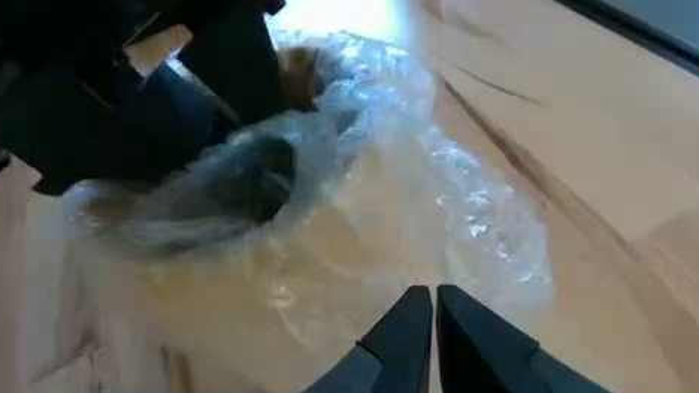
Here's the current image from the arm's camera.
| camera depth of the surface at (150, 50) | 446 millimeters. |
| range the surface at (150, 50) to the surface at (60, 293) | 255 millimeters. |
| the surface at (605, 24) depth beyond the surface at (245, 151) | 140 millimeters. |
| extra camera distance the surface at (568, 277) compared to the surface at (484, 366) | 122 millimeters. |
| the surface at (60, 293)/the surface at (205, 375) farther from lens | The surface at (60, 293). |
